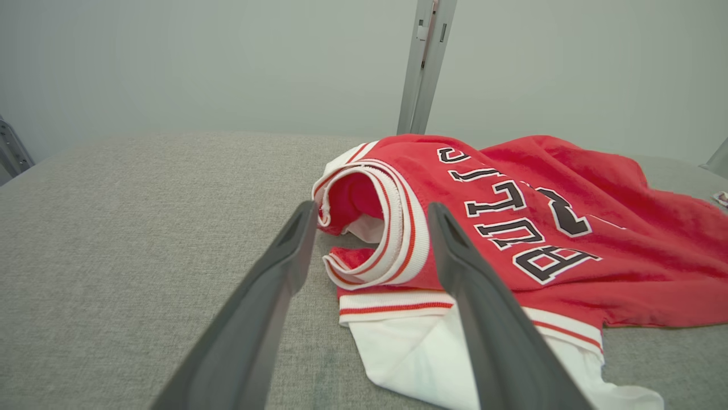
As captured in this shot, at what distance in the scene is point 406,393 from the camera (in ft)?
0.460

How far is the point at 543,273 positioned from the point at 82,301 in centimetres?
29.6

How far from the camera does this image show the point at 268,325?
2.52 inches

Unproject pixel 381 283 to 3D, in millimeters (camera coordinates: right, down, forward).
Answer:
(11, 52, 164)

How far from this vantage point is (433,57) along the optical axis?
0.604m

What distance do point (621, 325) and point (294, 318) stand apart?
21.6 centimetres

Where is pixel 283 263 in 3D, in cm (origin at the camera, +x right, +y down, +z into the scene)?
(-2.1, 1.8, 7.4)

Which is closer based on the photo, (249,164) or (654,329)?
(654,329)

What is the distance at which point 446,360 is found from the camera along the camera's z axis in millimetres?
142

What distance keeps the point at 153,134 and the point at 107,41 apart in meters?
0.383

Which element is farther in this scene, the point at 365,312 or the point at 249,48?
the point at 249,48

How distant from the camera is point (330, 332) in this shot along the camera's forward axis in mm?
162

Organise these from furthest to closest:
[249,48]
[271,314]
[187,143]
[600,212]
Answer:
[249,48], [187,143], [600,212], [271,314]

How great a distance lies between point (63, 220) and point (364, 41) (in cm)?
55.6

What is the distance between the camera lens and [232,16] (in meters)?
0.535

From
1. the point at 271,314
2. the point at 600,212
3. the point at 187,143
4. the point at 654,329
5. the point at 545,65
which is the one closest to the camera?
the point at 271,314

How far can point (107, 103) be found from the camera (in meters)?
0.616

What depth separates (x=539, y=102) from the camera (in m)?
0.676

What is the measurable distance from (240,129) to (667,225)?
29.63 inches

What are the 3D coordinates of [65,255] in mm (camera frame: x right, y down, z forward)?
(-213, 43, 189)

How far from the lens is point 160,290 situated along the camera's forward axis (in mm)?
173

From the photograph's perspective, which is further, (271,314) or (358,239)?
(358,239)

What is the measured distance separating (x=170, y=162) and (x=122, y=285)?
160mm
